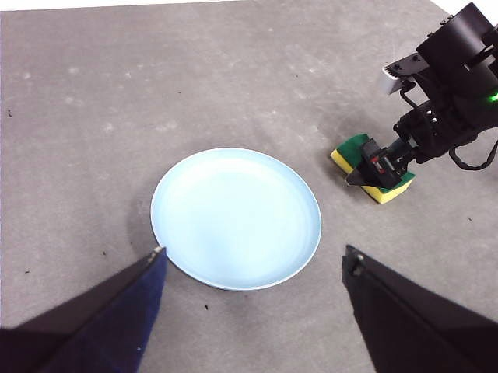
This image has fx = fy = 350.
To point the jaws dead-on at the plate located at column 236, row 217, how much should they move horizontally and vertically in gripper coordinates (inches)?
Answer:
The gripper should go 1 in to the left and 4 in down.
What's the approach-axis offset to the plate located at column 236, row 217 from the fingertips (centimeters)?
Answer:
Approx. 28 cm.
